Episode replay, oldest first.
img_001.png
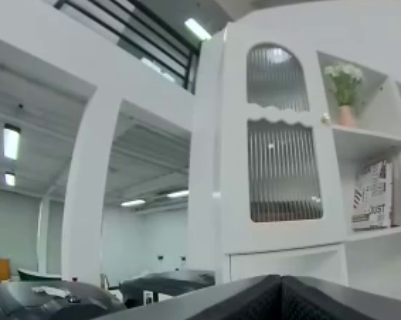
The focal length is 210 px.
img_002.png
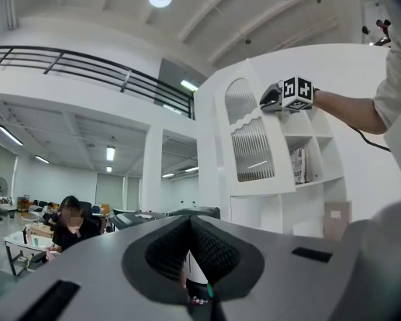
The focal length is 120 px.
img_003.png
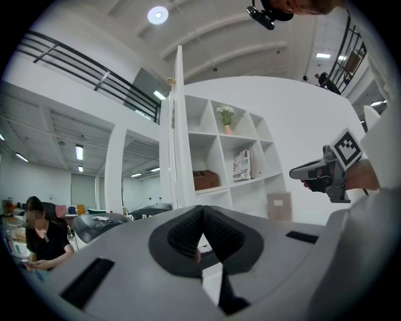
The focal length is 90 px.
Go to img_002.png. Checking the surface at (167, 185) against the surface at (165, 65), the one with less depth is the surface at (165, 65).
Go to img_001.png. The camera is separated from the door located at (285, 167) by four hundred sixty-four millimetres.
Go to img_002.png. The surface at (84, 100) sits one thousand seventy-two millimetres from the camera.
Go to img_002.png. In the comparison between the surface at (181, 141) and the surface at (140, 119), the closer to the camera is the surface at (140, 119).
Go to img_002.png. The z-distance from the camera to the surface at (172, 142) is two thousand eight hundred thirty-four millimetres.
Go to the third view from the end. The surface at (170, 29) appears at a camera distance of two thousand six hundred thirty millimetres.
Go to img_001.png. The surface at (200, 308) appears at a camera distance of seventy-seven millimetres.
